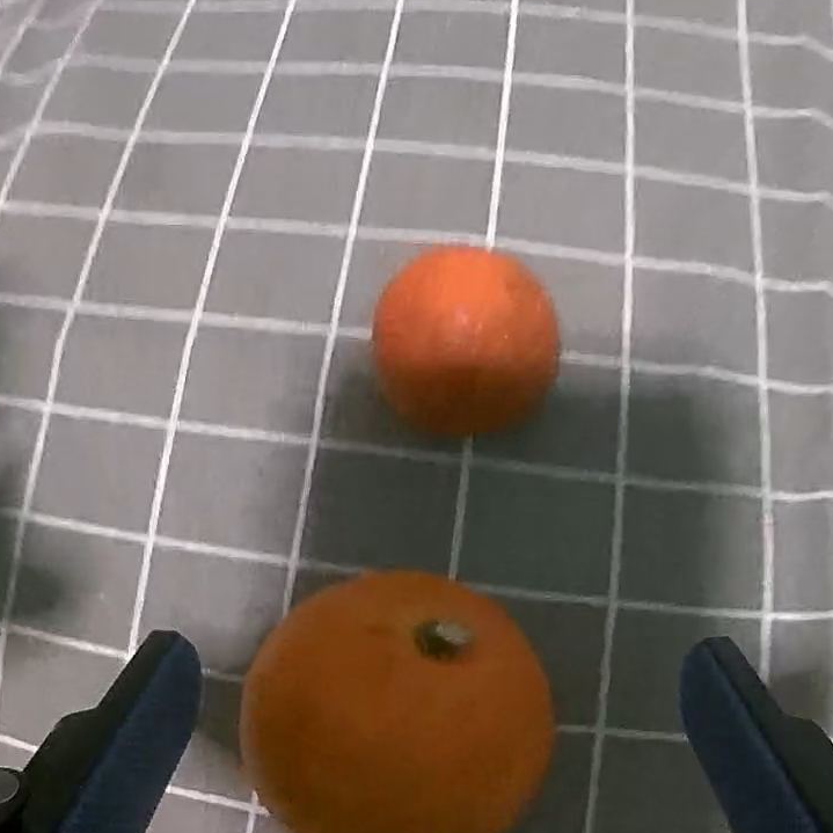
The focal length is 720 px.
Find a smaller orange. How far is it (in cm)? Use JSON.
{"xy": [467, 342], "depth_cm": 15.3}
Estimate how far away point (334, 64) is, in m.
0.217
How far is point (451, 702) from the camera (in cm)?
11.8
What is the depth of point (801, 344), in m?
0.187
